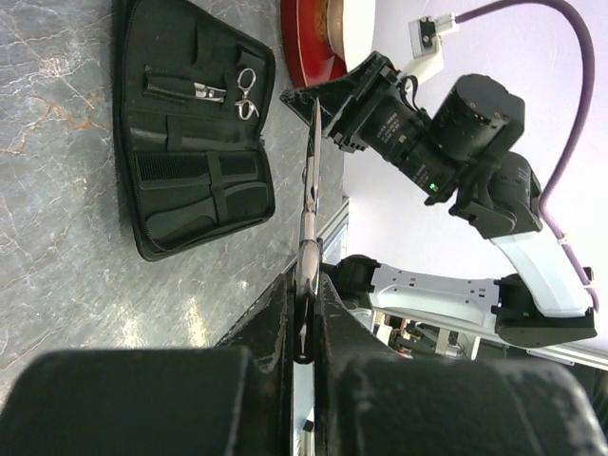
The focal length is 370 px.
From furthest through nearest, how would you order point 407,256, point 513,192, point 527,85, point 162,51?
point 407,256
point 527,85
point 513,192
point 162,51

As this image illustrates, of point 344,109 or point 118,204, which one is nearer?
point 118,204

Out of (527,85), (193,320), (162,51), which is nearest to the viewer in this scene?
(162,51)

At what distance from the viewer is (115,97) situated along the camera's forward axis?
10.81 inches

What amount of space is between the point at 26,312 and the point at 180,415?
0.924ft

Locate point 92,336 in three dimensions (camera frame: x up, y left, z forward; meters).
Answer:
(-0.087, 0.175, 0.298)

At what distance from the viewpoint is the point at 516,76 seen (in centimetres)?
70.6

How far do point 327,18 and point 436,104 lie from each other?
1.011 feet

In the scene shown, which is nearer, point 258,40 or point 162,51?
point 162,51

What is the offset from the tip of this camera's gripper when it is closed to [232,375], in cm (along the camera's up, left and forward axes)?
(0.5, 0.5, -11.6)

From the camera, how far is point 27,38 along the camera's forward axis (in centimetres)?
21.6

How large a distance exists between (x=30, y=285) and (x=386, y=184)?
0.76 m

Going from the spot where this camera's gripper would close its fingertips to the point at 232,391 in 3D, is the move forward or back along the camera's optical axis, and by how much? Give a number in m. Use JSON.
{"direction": "back", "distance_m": 0.116}

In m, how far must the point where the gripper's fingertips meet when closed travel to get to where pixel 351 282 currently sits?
0.51

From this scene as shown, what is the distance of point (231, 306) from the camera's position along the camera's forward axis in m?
0.50

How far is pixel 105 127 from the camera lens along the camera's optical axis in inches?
10.80

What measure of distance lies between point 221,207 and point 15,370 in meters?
0.21

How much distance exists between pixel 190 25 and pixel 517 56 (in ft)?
2.09

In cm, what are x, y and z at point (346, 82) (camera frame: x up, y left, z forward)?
(15.0, -3.7, 37.9)

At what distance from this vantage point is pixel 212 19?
1.099ft

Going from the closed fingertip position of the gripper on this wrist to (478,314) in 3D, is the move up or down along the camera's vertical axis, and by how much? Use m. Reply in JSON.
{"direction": "down", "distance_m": 0.109}

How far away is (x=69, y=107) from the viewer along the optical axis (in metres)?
0.25

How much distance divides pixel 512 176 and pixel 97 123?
14.68 inches

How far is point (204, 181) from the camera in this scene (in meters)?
0.37

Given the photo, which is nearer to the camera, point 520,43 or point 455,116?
point 455,116

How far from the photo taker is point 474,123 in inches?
12.20

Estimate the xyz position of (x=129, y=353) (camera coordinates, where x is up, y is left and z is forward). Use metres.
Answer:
(-0.011, 0.017, 0.034)
